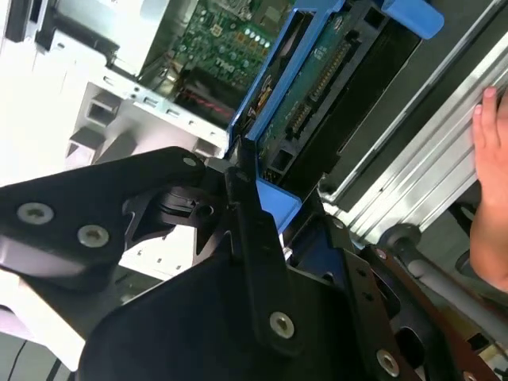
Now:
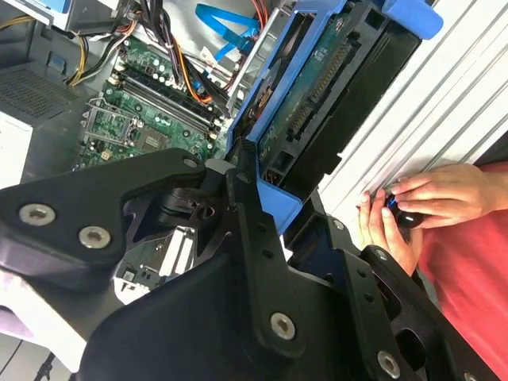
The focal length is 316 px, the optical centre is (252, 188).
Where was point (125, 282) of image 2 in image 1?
hidden
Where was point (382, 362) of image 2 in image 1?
on the gripper
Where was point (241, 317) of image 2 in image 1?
on the gripper
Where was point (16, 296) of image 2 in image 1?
on the gripper
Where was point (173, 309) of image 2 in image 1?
on the gripper
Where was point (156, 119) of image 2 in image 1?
out of view
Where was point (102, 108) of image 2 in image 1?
out of view
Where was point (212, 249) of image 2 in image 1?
on the gripper
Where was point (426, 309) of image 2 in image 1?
on the gripper
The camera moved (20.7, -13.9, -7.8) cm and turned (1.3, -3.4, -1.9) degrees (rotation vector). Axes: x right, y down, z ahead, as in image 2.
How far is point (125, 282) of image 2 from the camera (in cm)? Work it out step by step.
Match in image 1: hidden, so can't triangulate
Depth: about 39.8 cm
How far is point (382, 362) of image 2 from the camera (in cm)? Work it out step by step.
Match in image 1: it moves with the camera, so can't triangulate
Depth: about 7.0 cm
